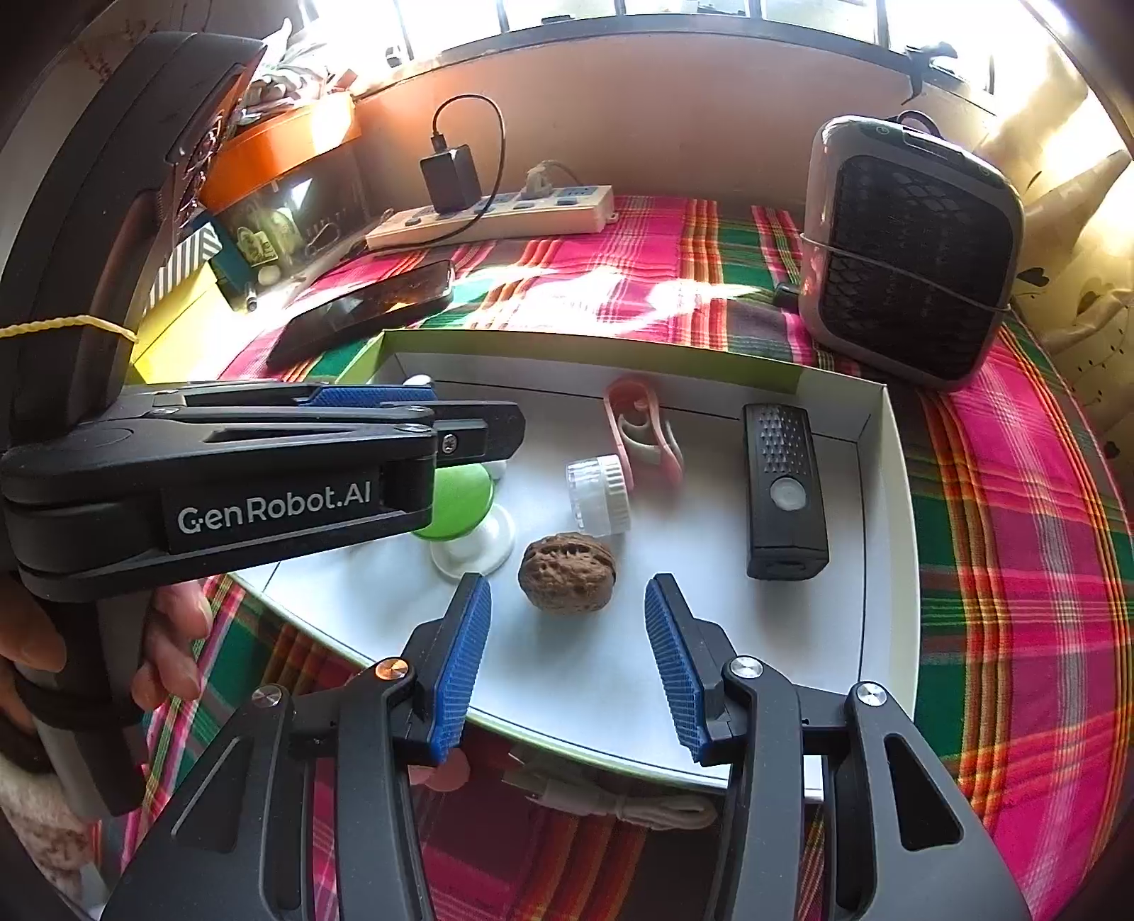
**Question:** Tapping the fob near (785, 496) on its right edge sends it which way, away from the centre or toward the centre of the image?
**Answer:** Toward the centre.

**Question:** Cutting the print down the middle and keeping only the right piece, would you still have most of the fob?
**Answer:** Yes.

